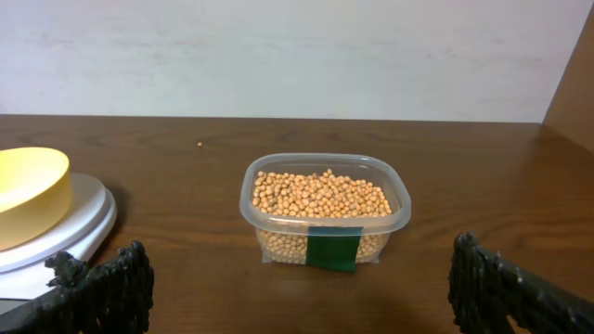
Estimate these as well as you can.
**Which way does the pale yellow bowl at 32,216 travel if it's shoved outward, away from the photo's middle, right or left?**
left

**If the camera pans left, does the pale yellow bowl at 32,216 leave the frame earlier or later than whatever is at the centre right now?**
later

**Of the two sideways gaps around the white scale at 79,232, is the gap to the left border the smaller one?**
yes

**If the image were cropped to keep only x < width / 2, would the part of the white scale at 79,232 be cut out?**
no

